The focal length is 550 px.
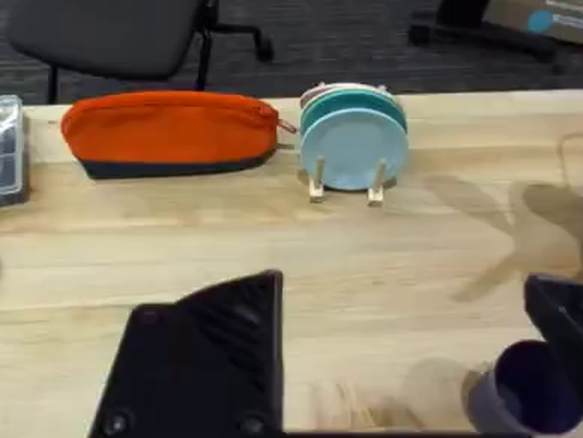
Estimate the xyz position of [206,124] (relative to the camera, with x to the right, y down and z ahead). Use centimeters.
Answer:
(-9.2, -10.2, 59.4)

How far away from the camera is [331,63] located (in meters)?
1.912

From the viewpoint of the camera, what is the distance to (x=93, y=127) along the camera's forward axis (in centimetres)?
59.0

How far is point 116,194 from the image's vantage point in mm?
629

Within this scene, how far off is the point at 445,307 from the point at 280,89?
138.9 cm

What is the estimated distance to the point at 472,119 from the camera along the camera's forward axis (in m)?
0.697

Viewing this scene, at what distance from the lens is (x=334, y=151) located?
1.906 ft

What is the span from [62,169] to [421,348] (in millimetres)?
454

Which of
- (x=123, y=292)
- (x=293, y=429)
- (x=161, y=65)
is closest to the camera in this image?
(x=293, y=429)

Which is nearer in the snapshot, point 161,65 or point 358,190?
point 358,190

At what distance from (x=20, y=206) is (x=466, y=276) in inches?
19.83

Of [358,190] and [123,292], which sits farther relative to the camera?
[358,190]

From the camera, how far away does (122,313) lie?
0.560 metres

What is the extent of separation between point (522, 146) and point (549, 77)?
4.708 feet

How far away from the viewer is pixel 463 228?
2.043ft

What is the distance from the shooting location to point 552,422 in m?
0.463

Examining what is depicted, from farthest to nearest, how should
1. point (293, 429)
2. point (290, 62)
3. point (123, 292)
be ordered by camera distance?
point (290, 62), point (123, 292), point (293, 429)

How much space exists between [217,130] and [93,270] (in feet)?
0.660

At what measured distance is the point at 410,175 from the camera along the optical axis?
654mm

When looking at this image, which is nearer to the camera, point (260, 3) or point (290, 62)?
point (290, 62)

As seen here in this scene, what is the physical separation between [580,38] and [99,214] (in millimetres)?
1912

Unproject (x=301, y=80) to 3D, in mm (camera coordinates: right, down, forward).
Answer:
(33, -466, 1870)

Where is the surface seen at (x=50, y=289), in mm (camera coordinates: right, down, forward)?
(-254, 74, 571)
